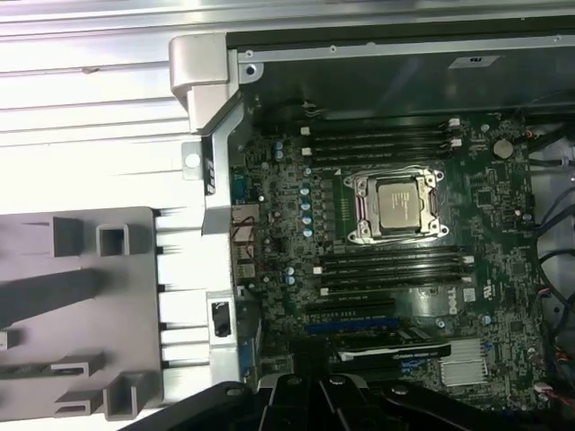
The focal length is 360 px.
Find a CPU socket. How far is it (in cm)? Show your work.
Position in the image: (396, 199)
Endpoints: (355, 209), (435, 202)
Size in pixels = sqrt((435 - 355)^2 + (209 - 202)^2) = 80 px
Real size: about 8.2 cm
Distance = focal length * real size / size in pixels = 360 * 8.2 / 80 = 36.9 cm
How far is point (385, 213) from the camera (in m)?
0.353
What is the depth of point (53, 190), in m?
0.371
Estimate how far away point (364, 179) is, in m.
0.359
